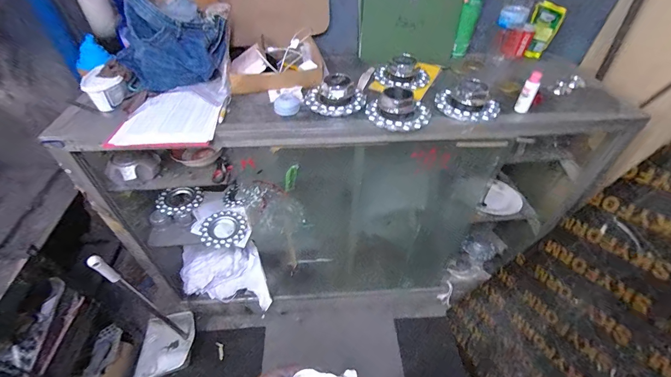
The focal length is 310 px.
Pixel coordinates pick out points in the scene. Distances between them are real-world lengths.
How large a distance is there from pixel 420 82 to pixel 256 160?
0.55 m

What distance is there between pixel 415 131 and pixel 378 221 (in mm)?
419

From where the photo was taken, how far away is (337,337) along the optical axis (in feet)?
4.74

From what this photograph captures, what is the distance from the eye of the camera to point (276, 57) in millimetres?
997

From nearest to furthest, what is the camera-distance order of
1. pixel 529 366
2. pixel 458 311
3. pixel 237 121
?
pixel 237 121 → pixel 529 366 → pixel 458 311

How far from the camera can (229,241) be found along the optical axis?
44.64 inches

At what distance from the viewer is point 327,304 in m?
1.43

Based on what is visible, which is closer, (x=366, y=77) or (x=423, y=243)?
(x=366, y=77)

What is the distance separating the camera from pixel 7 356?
93.7 centimetres

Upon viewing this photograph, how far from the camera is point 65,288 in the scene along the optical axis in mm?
1042

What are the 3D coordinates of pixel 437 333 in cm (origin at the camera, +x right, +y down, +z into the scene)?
(47.6, 67.2, 143.1)

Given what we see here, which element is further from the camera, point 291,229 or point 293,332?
point 293,332

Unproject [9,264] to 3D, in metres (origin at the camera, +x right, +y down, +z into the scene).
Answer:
(-1.002, 0.233, 0.947)

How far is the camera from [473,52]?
1058mm

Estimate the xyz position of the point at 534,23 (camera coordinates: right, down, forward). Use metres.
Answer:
(0.659, -0.547, 1.019)

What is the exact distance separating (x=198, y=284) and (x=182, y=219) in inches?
12.74

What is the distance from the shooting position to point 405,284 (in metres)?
1.38

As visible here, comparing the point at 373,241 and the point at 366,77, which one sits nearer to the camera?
the point at 366,77

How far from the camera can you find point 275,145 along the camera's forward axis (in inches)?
31.09

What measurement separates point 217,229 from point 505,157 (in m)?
1.07

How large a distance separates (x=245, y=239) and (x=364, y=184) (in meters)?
0.51

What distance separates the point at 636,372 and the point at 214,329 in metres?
1.46

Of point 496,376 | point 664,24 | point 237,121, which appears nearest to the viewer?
point 237,121
